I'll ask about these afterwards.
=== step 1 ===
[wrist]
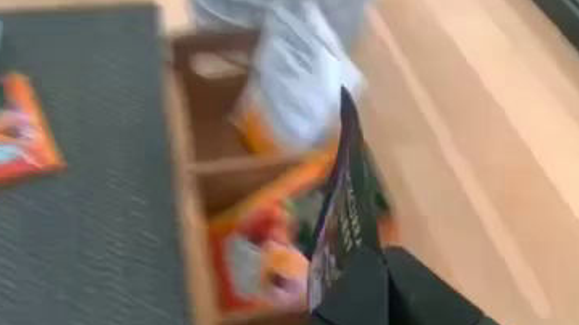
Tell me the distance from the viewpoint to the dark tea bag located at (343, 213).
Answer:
11.9 centimetres
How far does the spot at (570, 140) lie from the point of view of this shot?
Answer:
34.2 centimetres
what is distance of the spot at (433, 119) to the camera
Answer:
34.7 centimetres
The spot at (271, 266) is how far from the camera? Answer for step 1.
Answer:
23.5 centimetres
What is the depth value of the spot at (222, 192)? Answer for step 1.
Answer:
26.0 centimetres
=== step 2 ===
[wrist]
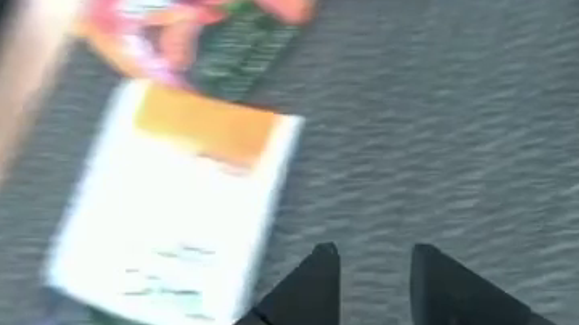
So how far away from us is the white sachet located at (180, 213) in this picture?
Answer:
17.6 centimetres
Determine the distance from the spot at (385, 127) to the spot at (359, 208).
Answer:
2.9 centimetres
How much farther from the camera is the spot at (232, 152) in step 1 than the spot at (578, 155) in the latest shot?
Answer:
14.8 centimetres
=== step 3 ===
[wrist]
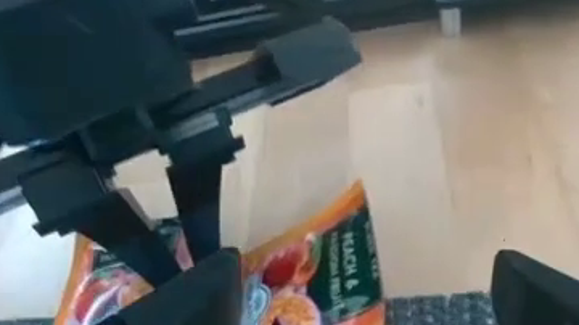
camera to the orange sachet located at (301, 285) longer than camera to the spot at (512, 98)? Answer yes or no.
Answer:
No
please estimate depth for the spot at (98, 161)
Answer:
18.5 centimetres
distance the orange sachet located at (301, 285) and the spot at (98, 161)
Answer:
8.5 centimetres
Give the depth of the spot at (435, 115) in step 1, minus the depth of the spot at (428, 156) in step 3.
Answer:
11.4 centimetres
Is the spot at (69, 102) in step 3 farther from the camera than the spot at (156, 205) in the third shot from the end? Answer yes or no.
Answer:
No
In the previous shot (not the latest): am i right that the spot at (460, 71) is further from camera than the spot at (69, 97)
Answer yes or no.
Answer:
No
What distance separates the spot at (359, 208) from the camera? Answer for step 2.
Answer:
16.8 centimetres
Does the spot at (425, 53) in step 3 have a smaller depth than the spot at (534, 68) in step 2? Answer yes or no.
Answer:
No
